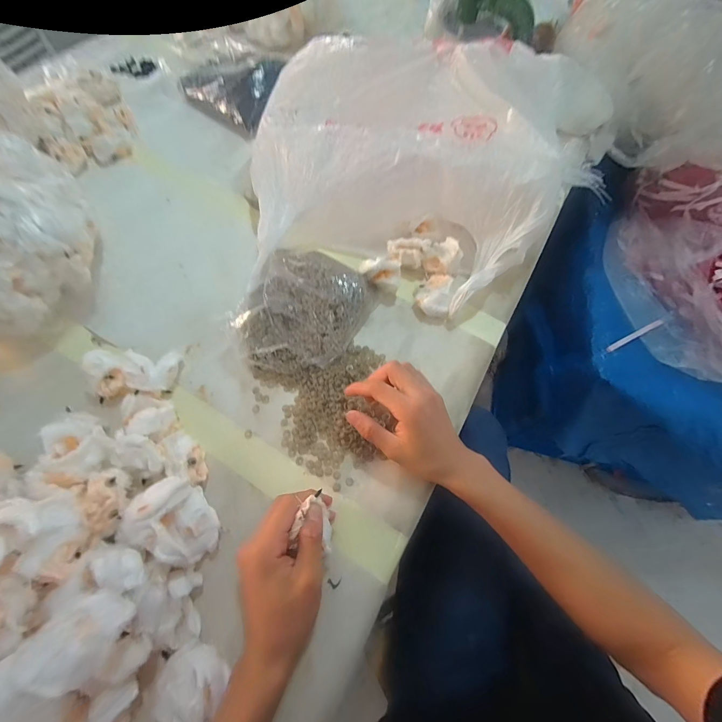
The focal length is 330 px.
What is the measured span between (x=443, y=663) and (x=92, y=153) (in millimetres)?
928

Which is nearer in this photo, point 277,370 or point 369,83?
point 277,370

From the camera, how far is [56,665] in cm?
22.7

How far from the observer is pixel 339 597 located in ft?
1.038

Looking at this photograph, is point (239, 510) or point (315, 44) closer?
point (239, 510)

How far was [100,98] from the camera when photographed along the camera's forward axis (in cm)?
61.4

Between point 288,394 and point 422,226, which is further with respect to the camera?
point 422,226

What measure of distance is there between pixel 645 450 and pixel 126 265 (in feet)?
3.845

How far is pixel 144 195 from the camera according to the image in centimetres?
54.9

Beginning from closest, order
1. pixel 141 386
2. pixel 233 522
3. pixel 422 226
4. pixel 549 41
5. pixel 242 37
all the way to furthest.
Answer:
pixel 233 522 → pixel 141 386 → pixel 422 226 → pixel 549 41 → pixel 242 37

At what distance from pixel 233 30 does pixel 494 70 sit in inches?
25.72

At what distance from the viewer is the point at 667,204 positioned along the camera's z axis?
2.264ft

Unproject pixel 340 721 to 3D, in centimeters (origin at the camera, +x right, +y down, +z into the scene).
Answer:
(-4.7, 84.2, 76.3)

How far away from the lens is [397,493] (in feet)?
1.174

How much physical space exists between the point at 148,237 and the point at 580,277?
851 mm

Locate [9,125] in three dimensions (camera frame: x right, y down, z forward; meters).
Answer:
(-0.508, -0.340, 0.472)

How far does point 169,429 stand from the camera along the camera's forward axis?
1.237 feet

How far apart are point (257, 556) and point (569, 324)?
774mm

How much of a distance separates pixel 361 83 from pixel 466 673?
813 mm

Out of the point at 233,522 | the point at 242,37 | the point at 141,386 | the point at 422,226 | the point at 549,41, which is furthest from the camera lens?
the point at 242,37

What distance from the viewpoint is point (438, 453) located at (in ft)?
1.062

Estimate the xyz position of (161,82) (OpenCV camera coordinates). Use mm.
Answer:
(-410, -574, 673)

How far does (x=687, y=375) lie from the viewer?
61.8 cm
